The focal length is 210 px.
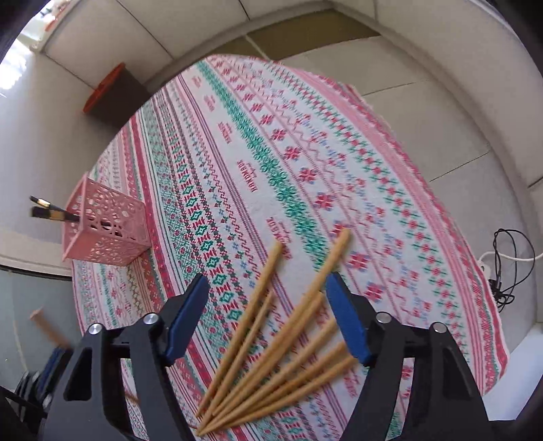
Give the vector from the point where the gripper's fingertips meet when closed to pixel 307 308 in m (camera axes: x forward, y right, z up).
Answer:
(0.028, 0.031, -0.031)

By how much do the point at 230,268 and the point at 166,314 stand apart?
4.41 inches

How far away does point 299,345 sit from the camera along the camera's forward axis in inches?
6.07

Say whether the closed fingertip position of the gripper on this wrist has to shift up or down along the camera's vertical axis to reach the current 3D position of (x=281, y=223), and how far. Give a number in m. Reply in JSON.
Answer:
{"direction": "up", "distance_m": 0.038}

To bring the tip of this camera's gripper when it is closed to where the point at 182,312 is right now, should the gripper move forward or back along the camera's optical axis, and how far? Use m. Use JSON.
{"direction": "back", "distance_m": 0.050}

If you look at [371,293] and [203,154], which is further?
[203,154]

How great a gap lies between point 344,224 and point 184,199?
17.2 cm

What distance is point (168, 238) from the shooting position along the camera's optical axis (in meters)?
0.222

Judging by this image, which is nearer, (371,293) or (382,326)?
(382,326)

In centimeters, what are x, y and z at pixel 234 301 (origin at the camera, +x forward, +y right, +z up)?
(18.0, -3.0, -7.0)

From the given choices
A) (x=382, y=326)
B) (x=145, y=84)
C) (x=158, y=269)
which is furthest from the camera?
(x=145, y=84)

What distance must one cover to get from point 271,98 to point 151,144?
0.193 meters

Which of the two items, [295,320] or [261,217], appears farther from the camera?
[261,217]

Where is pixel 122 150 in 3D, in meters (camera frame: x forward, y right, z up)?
(0.297, -0.265, 0.136)

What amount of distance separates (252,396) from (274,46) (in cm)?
100.3

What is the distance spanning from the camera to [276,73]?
228 mm

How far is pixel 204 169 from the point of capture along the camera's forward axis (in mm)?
225

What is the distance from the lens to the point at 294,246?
17.5 centimetres

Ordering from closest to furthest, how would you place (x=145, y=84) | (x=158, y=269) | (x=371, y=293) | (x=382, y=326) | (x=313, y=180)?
(x=382, y=326) < (x=371, y=293) < (x=313, y=180) < (x=158, y=269) < (x=145, y=84)

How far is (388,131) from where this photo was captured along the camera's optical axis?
18.0cm

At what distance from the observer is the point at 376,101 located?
0.444 m

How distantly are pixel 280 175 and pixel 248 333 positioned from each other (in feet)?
0.486

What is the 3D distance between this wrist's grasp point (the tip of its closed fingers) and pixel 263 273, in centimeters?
4.8

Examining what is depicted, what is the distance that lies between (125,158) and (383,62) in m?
0.779

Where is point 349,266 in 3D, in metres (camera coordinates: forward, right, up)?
(0.156, 0.065, -0.033)

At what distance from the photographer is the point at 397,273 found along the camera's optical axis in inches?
5.55

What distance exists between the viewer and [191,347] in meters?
0.185
